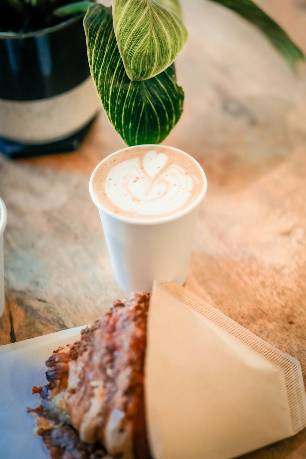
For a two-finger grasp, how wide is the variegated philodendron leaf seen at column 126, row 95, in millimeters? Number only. 58
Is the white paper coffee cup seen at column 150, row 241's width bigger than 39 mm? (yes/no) Yes.
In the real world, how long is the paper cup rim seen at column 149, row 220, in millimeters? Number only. 77
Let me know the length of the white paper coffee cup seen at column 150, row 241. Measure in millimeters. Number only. 107
